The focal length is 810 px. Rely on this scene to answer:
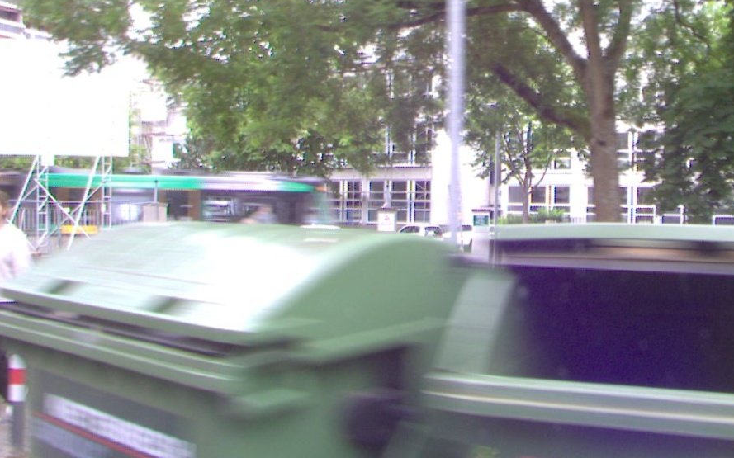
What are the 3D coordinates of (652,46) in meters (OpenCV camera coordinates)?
(6.74, -4.15, 18.30)

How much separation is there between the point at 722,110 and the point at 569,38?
13.7 ft

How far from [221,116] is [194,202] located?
23.5 meters

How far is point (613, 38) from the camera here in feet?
37.5

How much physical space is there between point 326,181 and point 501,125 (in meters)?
31.2

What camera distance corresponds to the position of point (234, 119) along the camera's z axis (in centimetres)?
1474

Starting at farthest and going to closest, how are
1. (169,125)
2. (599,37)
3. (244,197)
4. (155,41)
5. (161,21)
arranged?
(169,125), (244,197), (599,37), (155,41), (161,21)

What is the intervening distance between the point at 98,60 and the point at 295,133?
7861 millimetres

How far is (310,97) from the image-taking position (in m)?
15.2

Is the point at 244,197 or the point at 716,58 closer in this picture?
the point at 716,58

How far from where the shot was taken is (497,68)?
1554 cm

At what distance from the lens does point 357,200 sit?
64.4 meters

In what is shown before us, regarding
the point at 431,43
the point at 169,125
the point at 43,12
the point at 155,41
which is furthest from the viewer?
the point at 169,125

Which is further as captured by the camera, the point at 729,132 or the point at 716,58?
the point at 716,58

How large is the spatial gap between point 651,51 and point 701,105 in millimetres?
4773

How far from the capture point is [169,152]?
6473cm

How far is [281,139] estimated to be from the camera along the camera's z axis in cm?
1780

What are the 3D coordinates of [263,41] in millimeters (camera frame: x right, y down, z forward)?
(-1968, -3592, 16577)

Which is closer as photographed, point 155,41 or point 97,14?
point 97,14

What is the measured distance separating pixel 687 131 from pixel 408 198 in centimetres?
3855

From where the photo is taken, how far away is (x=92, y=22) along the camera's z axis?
9.41m

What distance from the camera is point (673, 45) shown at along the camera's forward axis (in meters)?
18.9

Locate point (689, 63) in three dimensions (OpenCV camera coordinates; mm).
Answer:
(7874, -3886, 18823)
